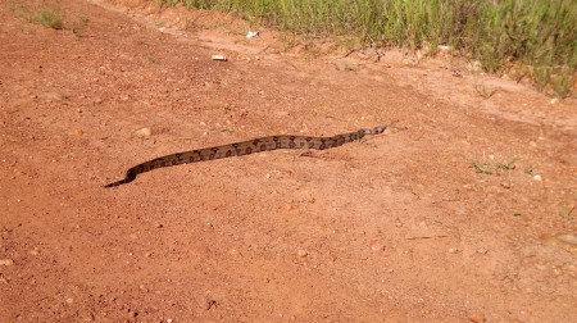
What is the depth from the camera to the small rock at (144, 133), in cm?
561.7
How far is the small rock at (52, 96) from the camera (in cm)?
620.3
